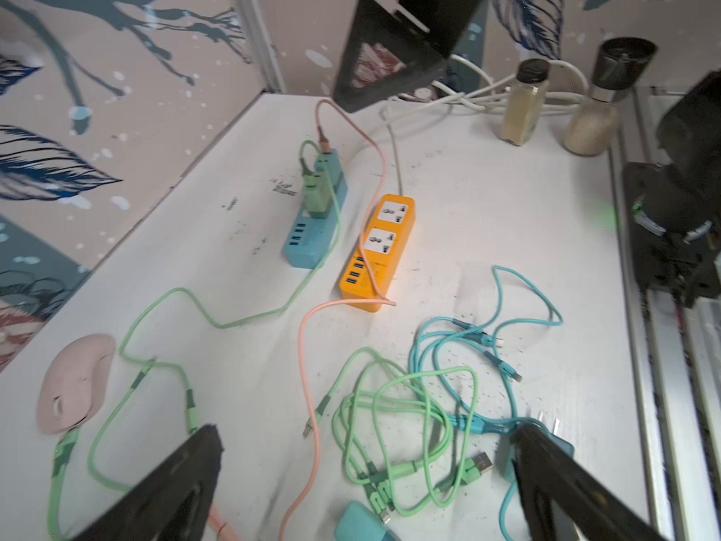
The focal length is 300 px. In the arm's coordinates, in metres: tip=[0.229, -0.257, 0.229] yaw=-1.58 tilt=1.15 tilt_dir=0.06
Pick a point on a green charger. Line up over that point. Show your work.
Green charger: pixel (315, 196)
Going straight down, the gripper lands at: (403, 491)
Offset right in the picture ≈ -0.086 m
Offset up in the picture ≈ 0.288 m
Picture right, in the arm's axes = (cos(yaw), sin(yaw)) = (cos(-1.58), sin(-1.58)) = (-0.009, -1.000)
Picture up, in the arm's axes = (-sin(yaw), cos(yaw)) = (1.000, -0.009)
Move = offset right * picture right + offset up * picture up = -0.086 * (-0.009, -1.000) + 0.288 * (1.000, -0.009) = (0.289, 0.083) m
Goal = tip + move = (0.229, -0.257) + (0.289, 0.083) = (0.518, -0.174) m
Distance to move = sqrt(0.289^2 + 0.083^2) = 0.301 m
Lined up before the move (within 0.02 m)? 0.301 >= 0.02, so no
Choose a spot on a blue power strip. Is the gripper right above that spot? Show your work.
Blue power strip: pixel (308, 244)
Going straight down, the gripper lands at: (403, 491)
Offset right in the picture ≈ -0.102 m
Offset up in the picture ≈ 0.249 m
Picture right, in the arm's axes = (cos(yaw), sin(yaw)) = (cos(-1.58), sin(-1.58)) = (-0.009, -1.000)
Picture up, in the arm's axes = (-sin(yaw), cos(yaw)) = (1.000, -0.009)
Move = offset right * picture right + offset up * picture up = -0.102 * (-0.009, -1.000) + 0.249 * (1.000, -0.009) = (0.250, 0.100) m
Goal = tip + move = (0.229, -0.257) + (0.250, 0.100) = (0.479, -0.157) m
Distance to move = sqrt(0.250^2 + 0.100^2) = 0.269 m
Lined up (within 0.02 m)? 0.269 >= 0.02, so no
